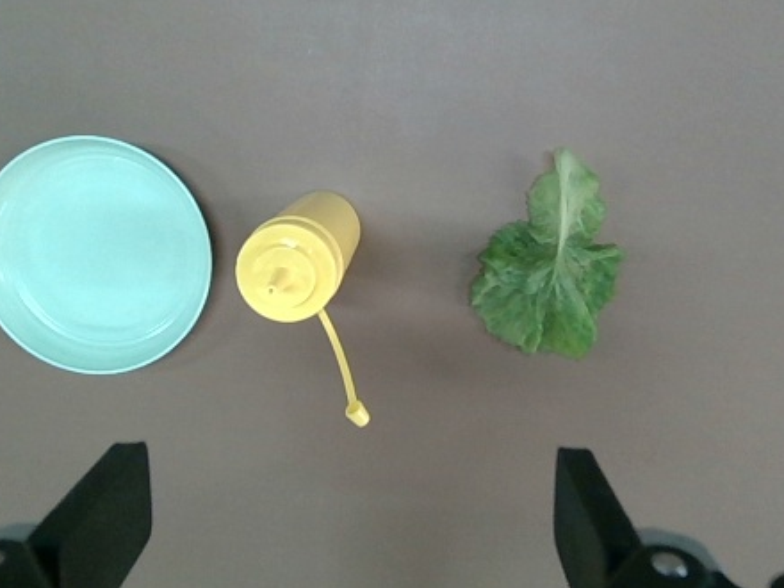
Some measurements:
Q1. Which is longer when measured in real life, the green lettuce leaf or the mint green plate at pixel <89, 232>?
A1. The mint green plate.

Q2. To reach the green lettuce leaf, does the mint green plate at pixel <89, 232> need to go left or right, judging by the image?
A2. Right.

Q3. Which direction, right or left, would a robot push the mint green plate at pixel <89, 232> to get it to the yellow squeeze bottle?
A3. Right.

